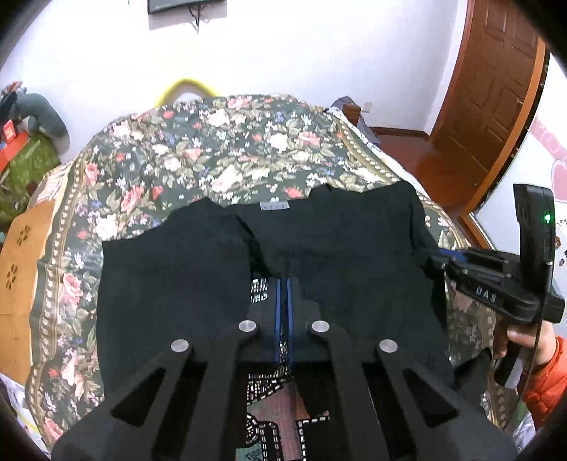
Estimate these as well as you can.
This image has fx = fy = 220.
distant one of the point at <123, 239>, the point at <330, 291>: the point at <123, 239>
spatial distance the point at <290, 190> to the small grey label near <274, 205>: 4.3 cm
